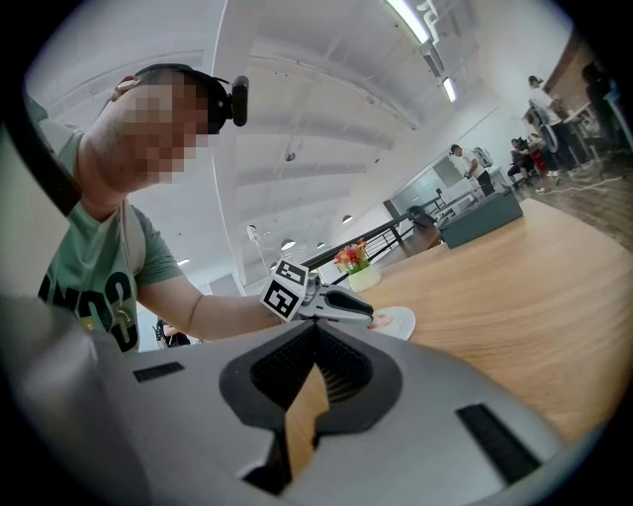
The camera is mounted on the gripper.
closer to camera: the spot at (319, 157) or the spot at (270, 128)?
spot at (270, 128)
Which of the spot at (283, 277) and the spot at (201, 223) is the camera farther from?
spot at (201, 223)
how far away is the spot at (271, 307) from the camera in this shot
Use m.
0.24
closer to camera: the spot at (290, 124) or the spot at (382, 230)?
spot at (382, 230)
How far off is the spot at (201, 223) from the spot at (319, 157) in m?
3.89
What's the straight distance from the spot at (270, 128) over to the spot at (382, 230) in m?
2.81
